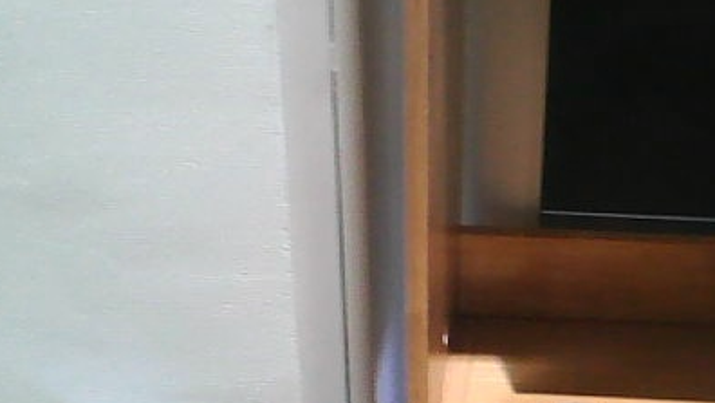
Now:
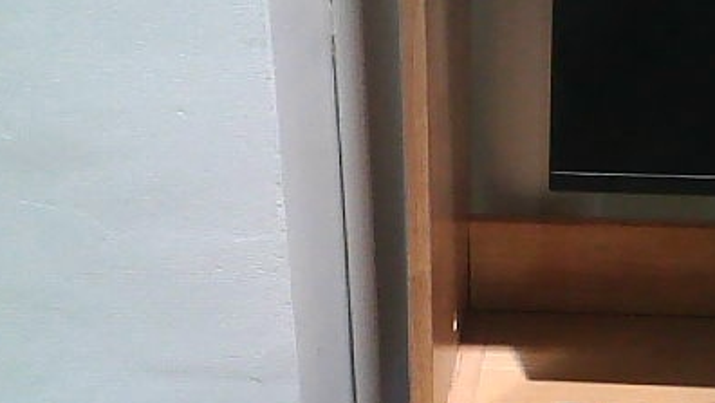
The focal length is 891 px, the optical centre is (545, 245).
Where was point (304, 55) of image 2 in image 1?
[306, 101]
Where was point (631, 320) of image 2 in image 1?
[610, 329]
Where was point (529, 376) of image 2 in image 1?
[515, 388]
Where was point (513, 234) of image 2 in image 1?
[500, 245]
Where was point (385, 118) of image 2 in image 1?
[378, 139]
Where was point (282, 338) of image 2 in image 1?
[286, 367]
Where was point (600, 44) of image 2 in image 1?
[588, 92]
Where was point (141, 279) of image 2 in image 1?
[153, 312]
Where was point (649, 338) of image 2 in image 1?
[627, 349]
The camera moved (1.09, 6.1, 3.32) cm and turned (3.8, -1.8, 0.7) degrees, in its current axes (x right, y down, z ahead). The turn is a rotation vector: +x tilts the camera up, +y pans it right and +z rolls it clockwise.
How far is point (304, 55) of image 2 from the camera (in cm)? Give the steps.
Match in image 1: (306, 101)
Lens distortion: small
Without the rotation = (306, 101) rotated by (-3.8, 1.8, -0.7) degrees = (336, 165)
Shift in y = 165 - 55 = 110 px
Pixels from centre = 165 - 245 = -80 px
Depth = (focal length * move down - pixels from centre * move ahead) / shift = (891 * 6.1 - (-80) * 3.32) / 110 = (5435.1 - (-265.6)) / 110 = 5700.7 / 110 = 51.8 cm
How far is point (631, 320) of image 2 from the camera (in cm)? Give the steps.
Match in image 1: (610, 329)
Lens distortion: small
Without the rotation = (610, 329) rotated by (-3.8, 1.8, -0.7) degrees = (640, 388)
Shift in y = 388 - 320 = 68 px
Pixels from centre = 388 - 245 = 143 px
Depth = (focal length * move down - pixels from centre * move ahead) / shift = (891 * 6.1 - 143 * 3.32) / 68 = (5435.1 - 474.76) / 68 = 4960.34 / 68 = 72.9 cm
